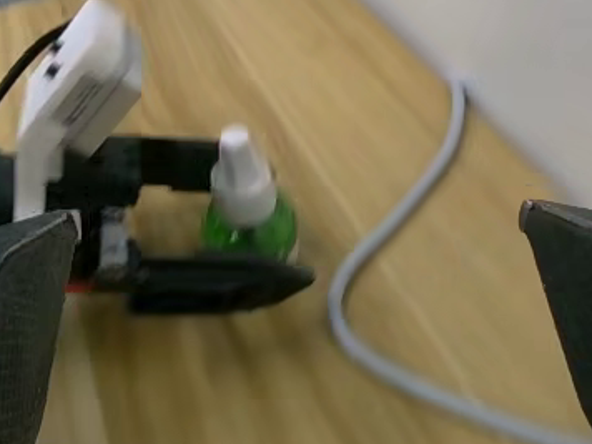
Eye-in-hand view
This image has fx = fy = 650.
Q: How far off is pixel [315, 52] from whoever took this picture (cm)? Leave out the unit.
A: 43.1
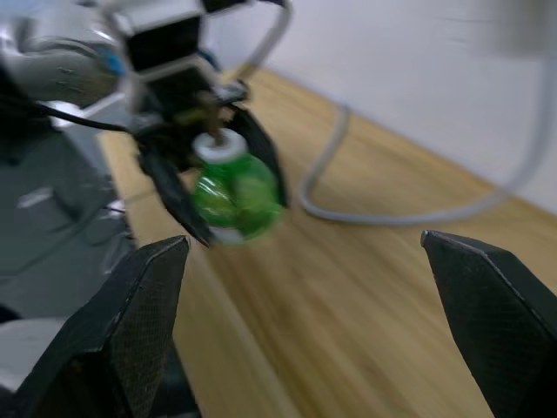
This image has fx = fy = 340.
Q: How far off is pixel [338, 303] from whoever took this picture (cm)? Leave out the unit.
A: 25.9
